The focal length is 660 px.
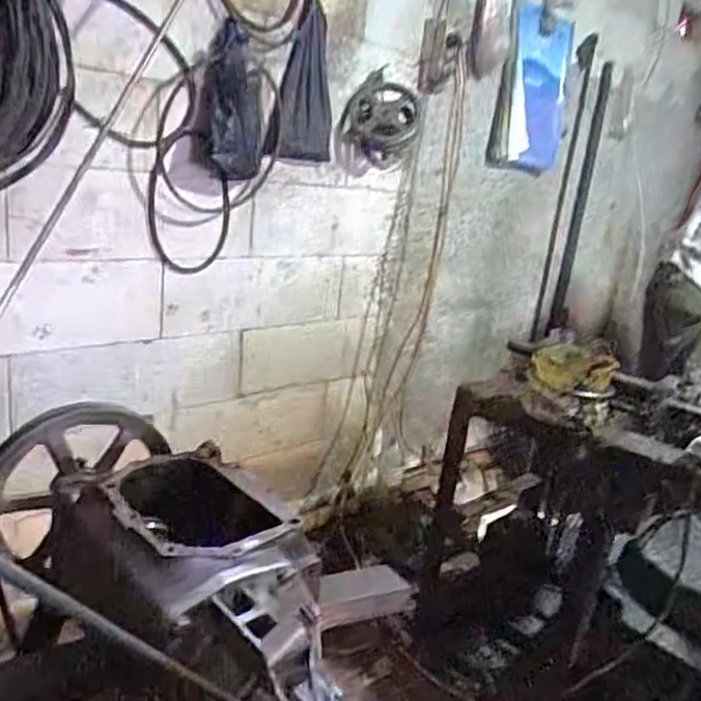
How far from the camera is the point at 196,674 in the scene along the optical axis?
507 millimetres

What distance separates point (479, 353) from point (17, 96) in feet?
6.046

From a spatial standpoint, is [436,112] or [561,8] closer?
[436,112]

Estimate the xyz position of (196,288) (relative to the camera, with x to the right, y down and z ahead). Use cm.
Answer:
(-39.2, -15.7, 167.9)

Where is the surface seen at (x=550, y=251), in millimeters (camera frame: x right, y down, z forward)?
(791, -392, 2616)

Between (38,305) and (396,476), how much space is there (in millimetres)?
1212

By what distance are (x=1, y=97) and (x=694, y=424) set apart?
5.364 feet

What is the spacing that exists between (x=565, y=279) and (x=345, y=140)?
4.509 feet

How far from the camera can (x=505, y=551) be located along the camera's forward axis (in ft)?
5.952

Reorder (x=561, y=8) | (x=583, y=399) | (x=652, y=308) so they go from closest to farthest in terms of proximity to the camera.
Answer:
(x=583, y=399) → (x=652, y=308) → (x=561, y=8)

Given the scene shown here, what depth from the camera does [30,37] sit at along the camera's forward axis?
129.5 centimetres

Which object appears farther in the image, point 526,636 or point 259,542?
point 526,636

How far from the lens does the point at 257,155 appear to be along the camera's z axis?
167.8cm

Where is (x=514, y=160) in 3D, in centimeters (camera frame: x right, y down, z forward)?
(58.6, -67.8, 235.3)

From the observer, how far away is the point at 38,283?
145.4 cm

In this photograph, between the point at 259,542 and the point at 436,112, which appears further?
the point at 436,112

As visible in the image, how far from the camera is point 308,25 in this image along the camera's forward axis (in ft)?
4.966

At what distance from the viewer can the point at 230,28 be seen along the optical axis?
1457 mm

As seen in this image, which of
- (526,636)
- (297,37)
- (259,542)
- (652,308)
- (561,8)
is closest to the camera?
(259,542)

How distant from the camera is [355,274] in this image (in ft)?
6.700

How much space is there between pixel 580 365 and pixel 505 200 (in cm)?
120.5

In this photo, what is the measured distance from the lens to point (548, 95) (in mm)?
2424

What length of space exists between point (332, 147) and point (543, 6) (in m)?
1.101
